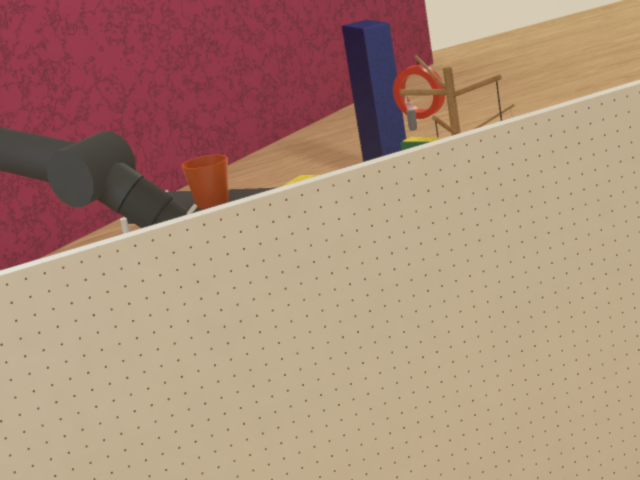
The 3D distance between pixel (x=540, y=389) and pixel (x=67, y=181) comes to 3 ft.
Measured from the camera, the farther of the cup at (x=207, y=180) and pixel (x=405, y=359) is the cup at (x=207, y=180).
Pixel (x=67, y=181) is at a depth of 7 ft.
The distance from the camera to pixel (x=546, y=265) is 7 ft.
